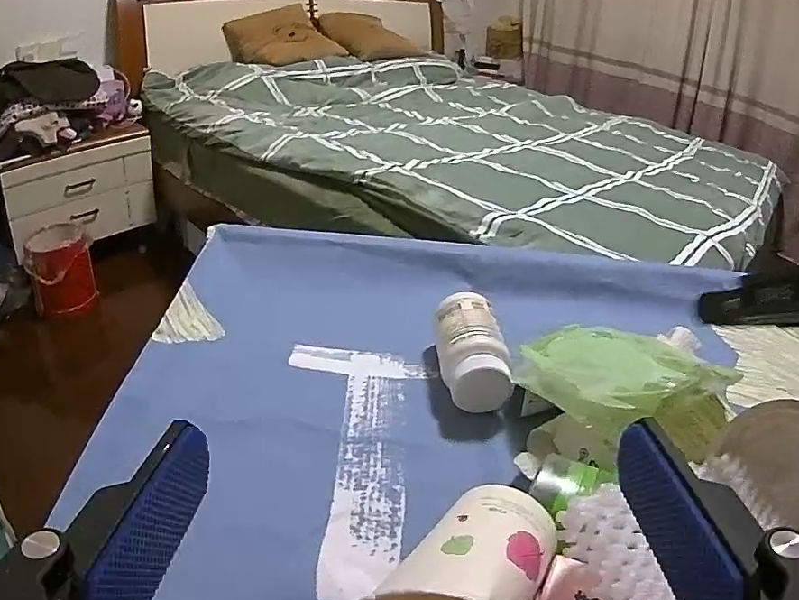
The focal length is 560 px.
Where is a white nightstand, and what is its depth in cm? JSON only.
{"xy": [97, 182], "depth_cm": 172.2}
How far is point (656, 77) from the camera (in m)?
2.852
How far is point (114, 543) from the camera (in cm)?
7.4
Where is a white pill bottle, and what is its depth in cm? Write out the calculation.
Pixel: (473, 357)
Edge pixels: (437, 357), (506, 346)
Span in the image = √((506 - 437)² + (357 - 346)²) = 70 px
True span ≈ 4.5 cm
Distance from the camera = focal length · true span / span in the image = 560 · 4.5 / 70 = 36.0 cm
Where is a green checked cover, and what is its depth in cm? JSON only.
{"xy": [444, 153], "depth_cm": 147.6}
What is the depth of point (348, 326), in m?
0.436
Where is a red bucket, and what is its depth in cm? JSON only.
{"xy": [58, 252], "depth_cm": 152.5}
